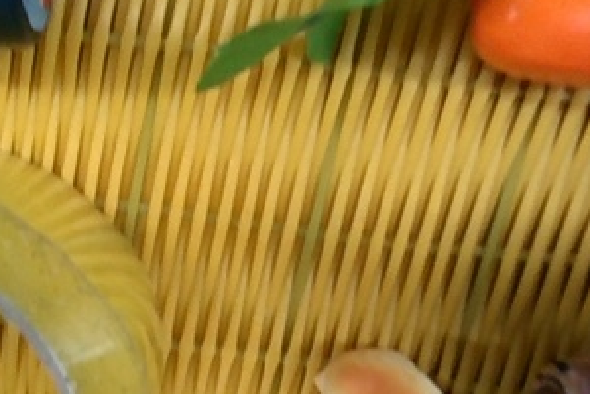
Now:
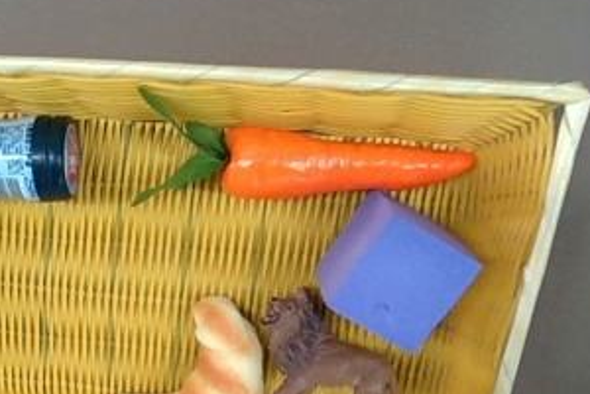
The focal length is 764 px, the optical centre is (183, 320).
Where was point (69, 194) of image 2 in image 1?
[25, 25]
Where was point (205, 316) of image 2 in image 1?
out of view
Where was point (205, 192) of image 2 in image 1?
[384, 74]
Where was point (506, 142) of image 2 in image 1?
out of view
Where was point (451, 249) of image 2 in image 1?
out of view
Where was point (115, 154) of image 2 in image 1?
out of view
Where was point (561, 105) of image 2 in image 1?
out of view
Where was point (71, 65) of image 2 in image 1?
out of view
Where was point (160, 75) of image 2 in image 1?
out of view
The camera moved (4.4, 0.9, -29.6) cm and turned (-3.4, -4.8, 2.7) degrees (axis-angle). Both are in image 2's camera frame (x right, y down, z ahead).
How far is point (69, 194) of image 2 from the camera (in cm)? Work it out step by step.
Same point in image 1: (25, 25)
Lens distortion: small
Corrected for the turn = (25, 25) rotated by (3.4, 4.8, -2.7) degrees = (73, -17)
Parallax in y = -17 - 194 = -211 px
Pixels from centre = -17 - 320 = -337 px
Depth = (focal length × move down - pixels from centre × move ahead) / parallax = (764 × 0.9 - (-337) × (-29.6)) / (-211) = (687.6 - 9975.2) / (-211) = -9287.6 / (-211) = 44.0 cm
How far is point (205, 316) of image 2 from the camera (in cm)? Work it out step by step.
Same point in image 1: out of view, so can't triangulate
Depth by eye ≈ 47.7 cm
